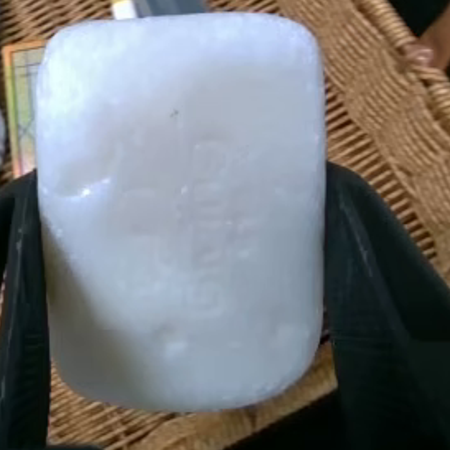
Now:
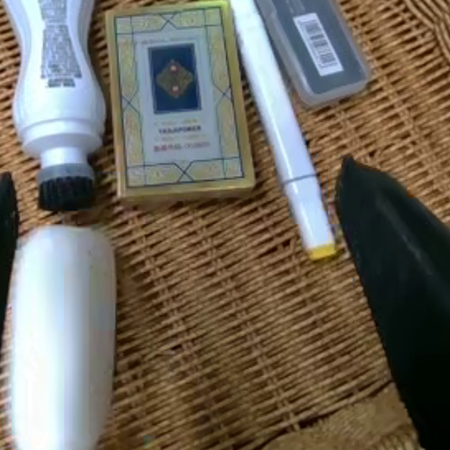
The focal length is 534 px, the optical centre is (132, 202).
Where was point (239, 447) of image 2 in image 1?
[130, 433]
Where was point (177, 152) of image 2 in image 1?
hidden
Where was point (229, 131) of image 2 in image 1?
hidden
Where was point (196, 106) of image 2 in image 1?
hidden
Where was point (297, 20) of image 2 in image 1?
hidden
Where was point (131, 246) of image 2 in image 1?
hidden
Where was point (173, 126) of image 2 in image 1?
hidden
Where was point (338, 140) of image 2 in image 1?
hidden
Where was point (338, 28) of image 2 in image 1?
hidden
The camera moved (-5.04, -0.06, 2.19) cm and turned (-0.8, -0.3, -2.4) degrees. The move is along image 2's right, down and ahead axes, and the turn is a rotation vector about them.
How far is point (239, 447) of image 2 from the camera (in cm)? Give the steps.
Match in image 1: (130, 433)
Lens distortion: small
Corrected for the turn = (130, 433) rotated by (0.8, 0.3, 2.4) degrees = (123, 424)
Disparity in x = 123 - 239 = -116 px
Pixels from centre = 123 - 132 = -9 px
Depth = (focal length · move right - pixels from centre · move ahead) / disparity = (534 · (-5.04) - (-9) · 2.19) / (-116) = (-2691.36 - (-19.71)) / (-116) = -2671.65 / (-116) = 23.0 cm
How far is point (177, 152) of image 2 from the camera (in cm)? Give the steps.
Match in image 1: hidden, so can't triangulate
Estimated depth ≈ 24.2 cm
